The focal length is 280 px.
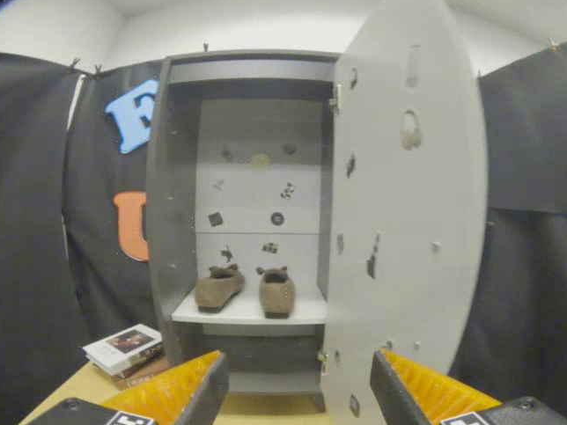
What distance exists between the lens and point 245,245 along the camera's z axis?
78.0 cm

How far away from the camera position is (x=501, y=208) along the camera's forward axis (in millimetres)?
893

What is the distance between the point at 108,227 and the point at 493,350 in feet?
5.49

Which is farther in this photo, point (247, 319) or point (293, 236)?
point (293, 236)

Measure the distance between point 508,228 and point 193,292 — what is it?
3.757ft

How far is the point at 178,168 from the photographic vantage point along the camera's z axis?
2.067 ft

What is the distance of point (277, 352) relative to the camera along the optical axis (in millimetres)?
700

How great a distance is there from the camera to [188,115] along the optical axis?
0.67m

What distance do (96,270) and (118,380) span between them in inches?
22.21

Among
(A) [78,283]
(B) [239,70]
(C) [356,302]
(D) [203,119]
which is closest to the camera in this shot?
(C) [356,302]

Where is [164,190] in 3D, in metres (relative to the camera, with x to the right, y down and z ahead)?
(-0.245, -0.057, 0.548)

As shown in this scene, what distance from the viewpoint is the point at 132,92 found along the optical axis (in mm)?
1024

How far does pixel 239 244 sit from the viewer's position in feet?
2.56

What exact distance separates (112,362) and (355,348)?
68.5 cm

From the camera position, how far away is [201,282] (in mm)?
563

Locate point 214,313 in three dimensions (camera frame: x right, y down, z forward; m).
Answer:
(-0.150, 0.243, 0.556)

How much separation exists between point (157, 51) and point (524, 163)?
1.72 meters

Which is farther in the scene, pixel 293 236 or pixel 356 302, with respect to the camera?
pixel 293 236

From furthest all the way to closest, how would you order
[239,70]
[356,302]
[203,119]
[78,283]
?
1. [78,283]
2. [203,119]
3. [239,70]
4. [356,302]

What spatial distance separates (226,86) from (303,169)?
346 mm

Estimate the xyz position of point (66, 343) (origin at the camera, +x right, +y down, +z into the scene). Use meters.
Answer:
(-0.968, 0.606, 0.818)

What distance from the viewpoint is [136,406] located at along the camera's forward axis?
0.07 m
